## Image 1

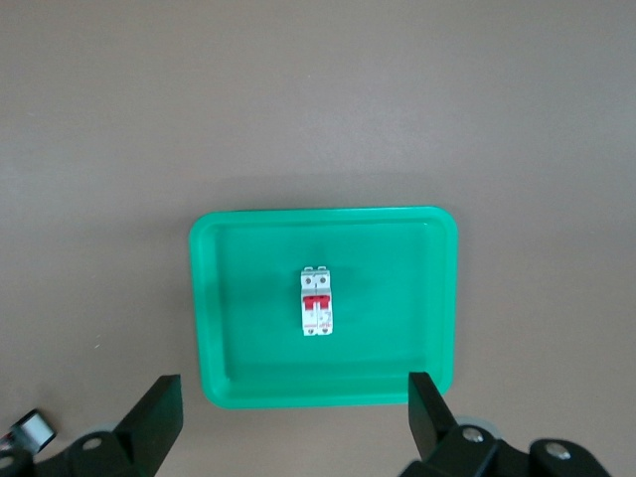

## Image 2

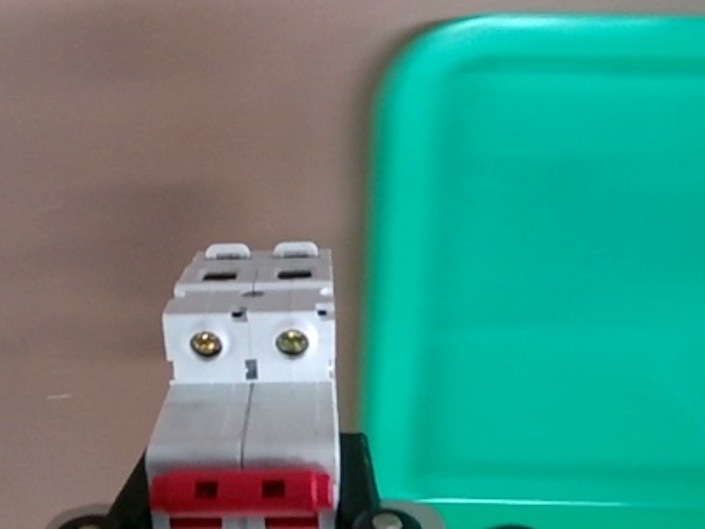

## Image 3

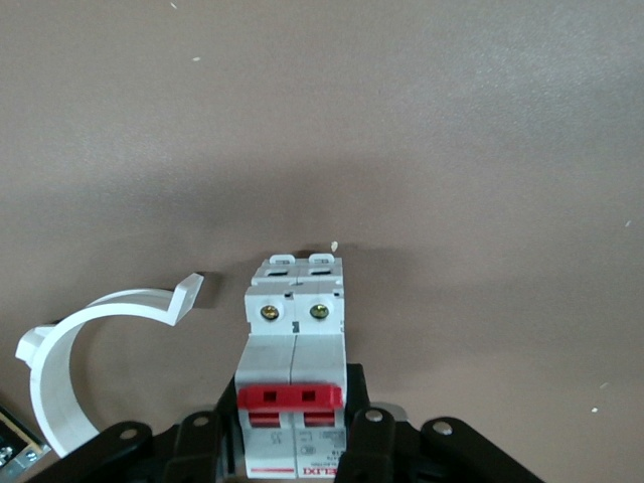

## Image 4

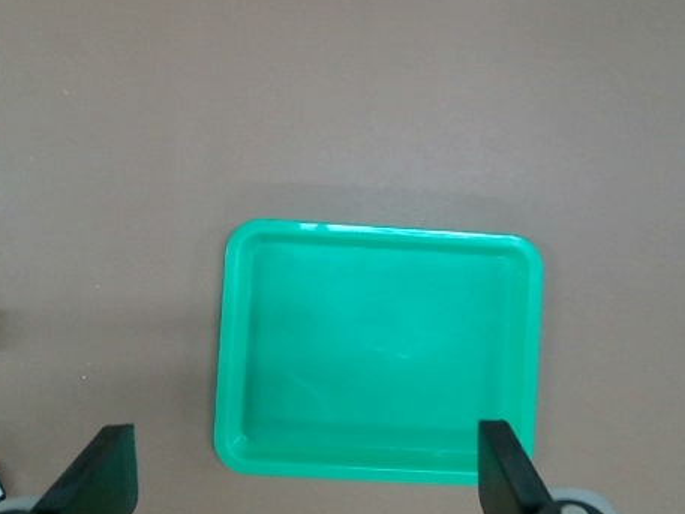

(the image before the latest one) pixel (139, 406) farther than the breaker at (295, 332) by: 7.8 cm
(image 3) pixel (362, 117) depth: 17.2 cm
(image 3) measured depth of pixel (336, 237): 18.7 cm
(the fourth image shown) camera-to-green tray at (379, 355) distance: 63.5 cm
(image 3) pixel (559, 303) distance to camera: 18.6 cm
